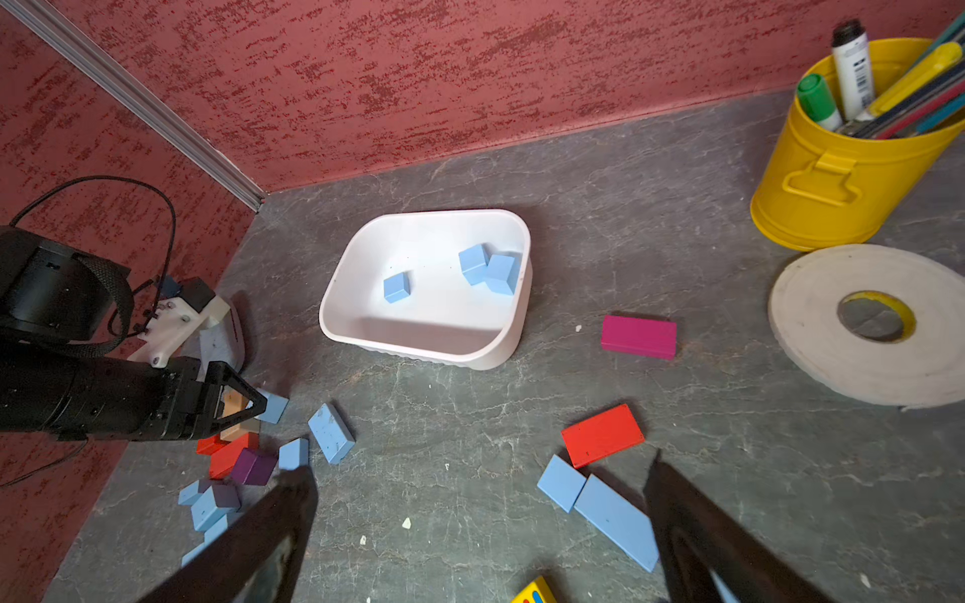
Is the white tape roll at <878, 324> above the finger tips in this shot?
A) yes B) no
A)

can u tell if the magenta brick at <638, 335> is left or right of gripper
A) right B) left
A)

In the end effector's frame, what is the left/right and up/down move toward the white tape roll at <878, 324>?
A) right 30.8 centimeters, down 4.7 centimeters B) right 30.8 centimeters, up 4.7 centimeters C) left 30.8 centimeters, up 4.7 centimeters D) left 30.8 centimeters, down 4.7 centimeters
A)

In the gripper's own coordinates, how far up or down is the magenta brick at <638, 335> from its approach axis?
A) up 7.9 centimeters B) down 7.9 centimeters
B)

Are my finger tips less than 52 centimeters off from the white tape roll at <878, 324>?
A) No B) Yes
B)

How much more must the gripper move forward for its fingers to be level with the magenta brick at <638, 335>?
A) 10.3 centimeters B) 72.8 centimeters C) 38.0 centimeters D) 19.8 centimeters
D)

